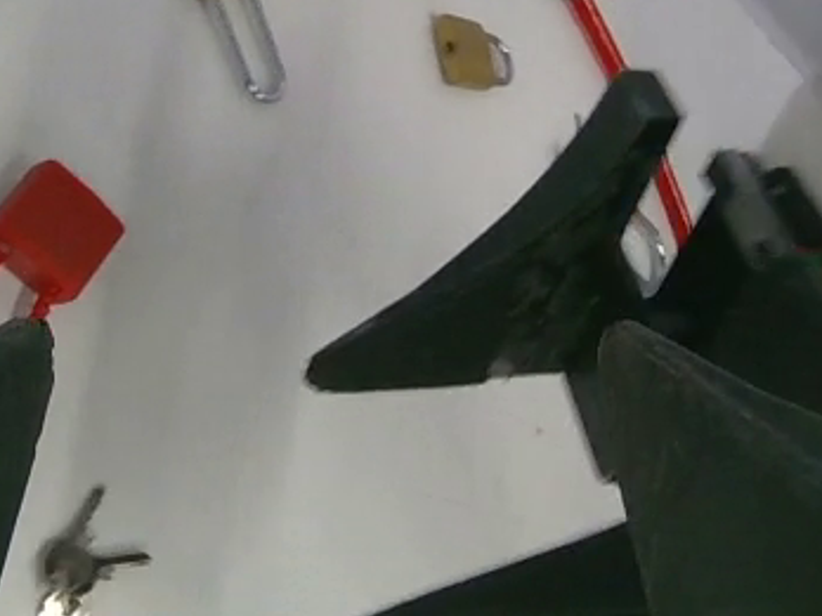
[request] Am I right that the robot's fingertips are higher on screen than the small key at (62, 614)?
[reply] yes
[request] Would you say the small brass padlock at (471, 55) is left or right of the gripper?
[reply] right
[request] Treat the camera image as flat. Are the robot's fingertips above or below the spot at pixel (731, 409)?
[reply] above
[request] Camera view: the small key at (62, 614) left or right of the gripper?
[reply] left
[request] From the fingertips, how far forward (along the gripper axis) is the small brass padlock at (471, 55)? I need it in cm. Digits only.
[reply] 28.7
